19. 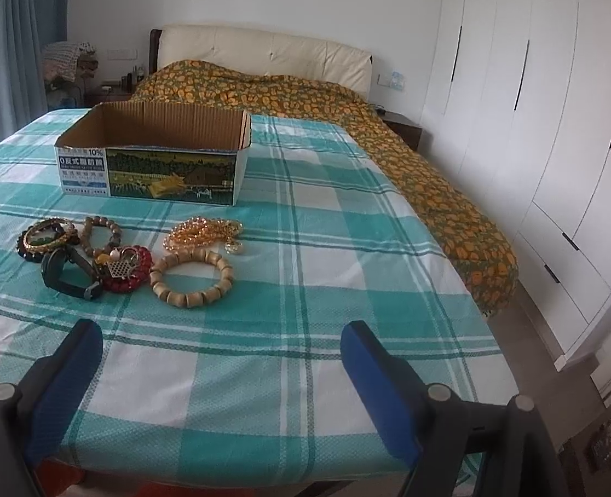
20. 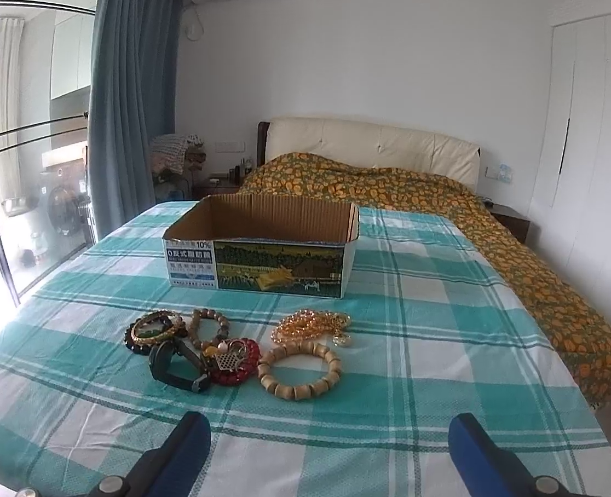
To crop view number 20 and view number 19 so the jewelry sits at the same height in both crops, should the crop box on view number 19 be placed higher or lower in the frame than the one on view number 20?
higher
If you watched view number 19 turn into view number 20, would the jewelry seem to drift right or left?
right
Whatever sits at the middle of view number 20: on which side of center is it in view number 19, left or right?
left
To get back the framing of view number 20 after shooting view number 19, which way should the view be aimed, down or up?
up
